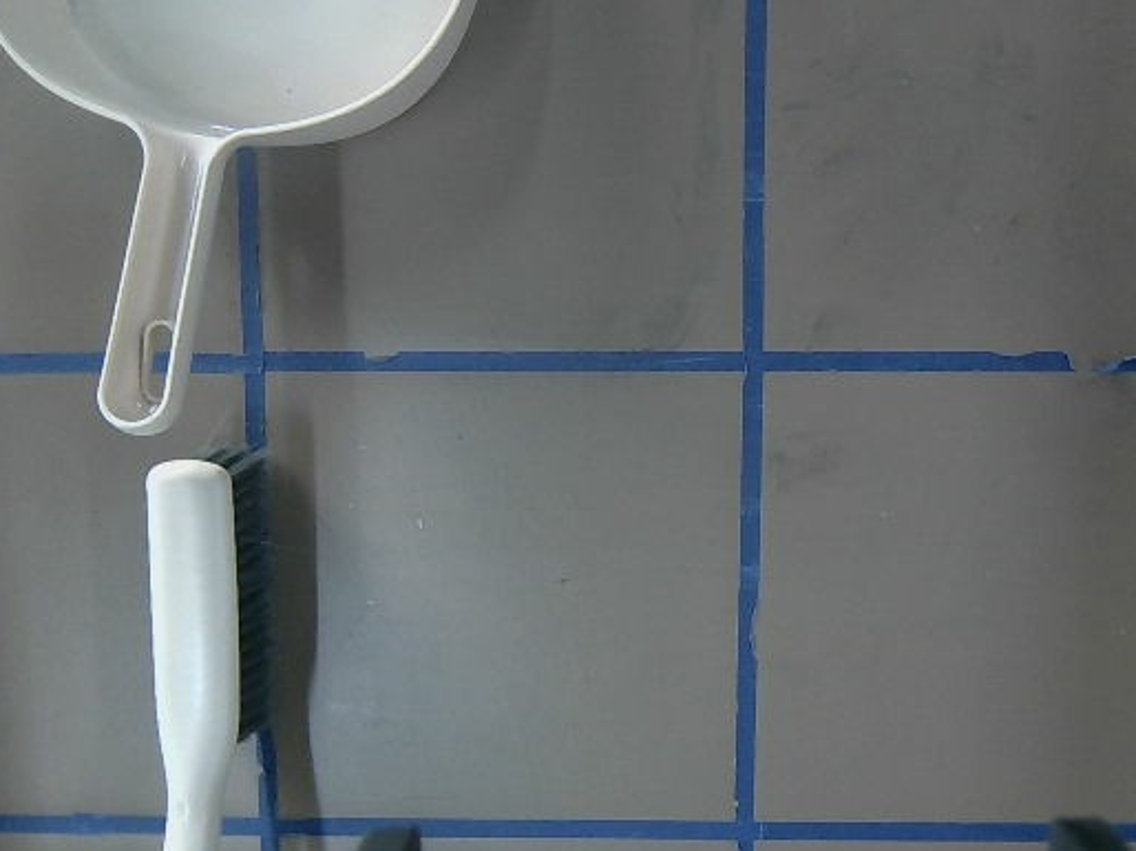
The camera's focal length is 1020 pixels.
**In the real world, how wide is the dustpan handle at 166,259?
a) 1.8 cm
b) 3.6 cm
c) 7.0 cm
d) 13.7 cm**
b

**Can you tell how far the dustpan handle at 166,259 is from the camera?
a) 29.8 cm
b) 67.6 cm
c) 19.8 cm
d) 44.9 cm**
d

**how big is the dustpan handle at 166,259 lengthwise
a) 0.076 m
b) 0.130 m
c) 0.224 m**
b

